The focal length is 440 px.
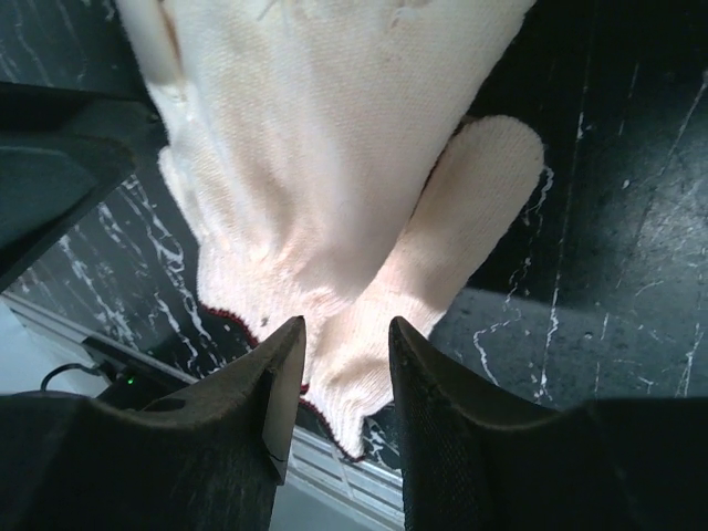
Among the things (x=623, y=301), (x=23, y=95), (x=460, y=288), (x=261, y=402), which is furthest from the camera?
(x=23, y=95)

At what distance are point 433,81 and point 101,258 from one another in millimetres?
293

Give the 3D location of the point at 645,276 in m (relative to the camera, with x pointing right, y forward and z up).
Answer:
(0.078, 0.116, -0.002)

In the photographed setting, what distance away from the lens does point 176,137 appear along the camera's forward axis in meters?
0.17

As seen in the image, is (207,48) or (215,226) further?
(215,226)

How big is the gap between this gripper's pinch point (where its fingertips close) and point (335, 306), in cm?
1.5

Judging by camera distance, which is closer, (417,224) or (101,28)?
(417,224)

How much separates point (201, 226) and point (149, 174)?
55mm

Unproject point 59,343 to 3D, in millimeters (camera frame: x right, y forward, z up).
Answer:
(-370, 537, -92)

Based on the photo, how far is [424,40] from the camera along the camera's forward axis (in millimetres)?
99

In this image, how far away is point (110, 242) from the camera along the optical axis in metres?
0.29

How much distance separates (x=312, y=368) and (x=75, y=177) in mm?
128

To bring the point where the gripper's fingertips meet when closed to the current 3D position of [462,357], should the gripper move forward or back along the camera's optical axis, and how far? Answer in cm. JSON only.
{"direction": "forward", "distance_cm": 2.3}

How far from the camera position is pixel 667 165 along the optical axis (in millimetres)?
99

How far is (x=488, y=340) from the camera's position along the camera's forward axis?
0.16m

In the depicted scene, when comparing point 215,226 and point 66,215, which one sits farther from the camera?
point 215,226

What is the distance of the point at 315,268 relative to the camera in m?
0.16

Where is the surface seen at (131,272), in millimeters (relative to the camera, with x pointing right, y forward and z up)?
(-154, 296, -2)

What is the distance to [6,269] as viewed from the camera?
130 mm

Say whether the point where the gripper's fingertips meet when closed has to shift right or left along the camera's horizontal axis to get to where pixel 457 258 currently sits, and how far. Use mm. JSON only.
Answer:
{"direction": "right", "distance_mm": 35}

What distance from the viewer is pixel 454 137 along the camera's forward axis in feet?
0.40

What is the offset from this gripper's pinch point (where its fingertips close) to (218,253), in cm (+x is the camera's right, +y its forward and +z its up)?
(-5.5, 3.5, 2.6)

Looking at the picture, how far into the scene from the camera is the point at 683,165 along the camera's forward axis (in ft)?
0.32

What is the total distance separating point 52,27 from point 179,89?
0.305 ft

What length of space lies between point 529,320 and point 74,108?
19.2cm

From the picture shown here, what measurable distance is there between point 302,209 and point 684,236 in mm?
110

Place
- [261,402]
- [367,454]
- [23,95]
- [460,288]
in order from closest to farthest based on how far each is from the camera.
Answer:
[261,402] < [460,288] < [23,95] < [367,454]
